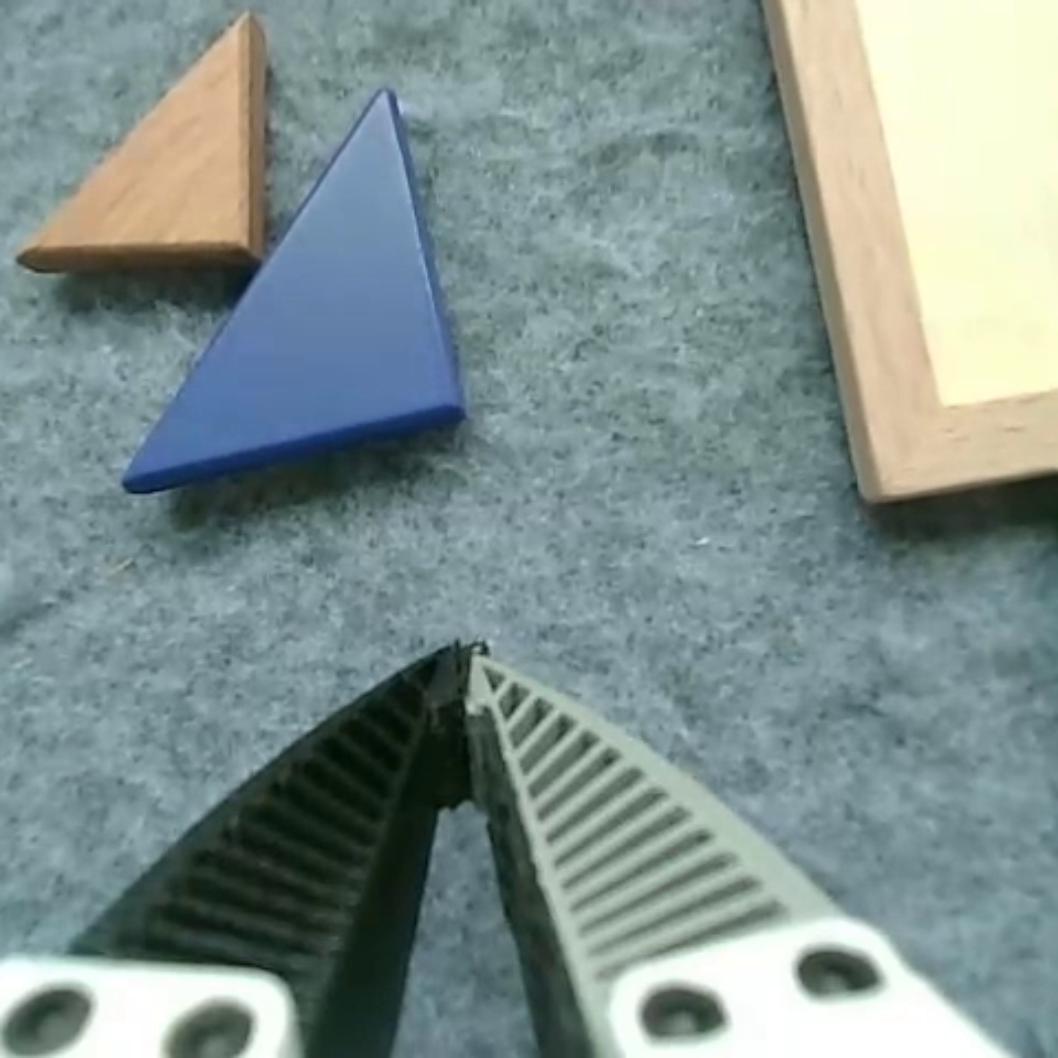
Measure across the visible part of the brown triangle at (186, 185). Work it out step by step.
Real span ≈ 2.5 cm
Edges: (130, 132), (261, 254)
Span in the image = √((261 - 130)² + (254 - 132)²) = 179 px
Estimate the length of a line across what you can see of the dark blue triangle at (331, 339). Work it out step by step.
Real span ≈ 3.4 cm
Edges: (250, 285), (455, 421)
Span in the image = √((455 - 250)² + (421 - 285)²) = 246 px
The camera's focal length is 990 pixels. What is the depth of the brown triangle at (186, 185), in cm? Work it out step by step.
Depth = focal length × real span / span in the image = 990 × 2.5 / 179 = 13.8 cm
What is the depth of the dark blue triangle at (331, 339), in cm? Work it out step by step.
Depth = focal length × real span / span in the image = 990 × 3.4 / 246 = 13.7 cm
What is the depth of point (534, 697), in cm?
11.5
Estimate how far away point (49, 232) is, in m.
0.14
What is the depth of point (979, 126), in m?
0.13
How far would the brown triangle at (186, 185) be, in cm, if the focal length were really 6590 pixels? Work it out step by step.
Depth = focal length × real span / span in the image = 6590 × 2.5 / 179 = 92.0 cm
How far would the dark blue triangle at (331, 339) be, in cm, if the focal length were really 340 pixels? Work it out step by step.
Depth = focal length × real span / span in the image = 340 × 3.4 / 246 = 4.7 cm
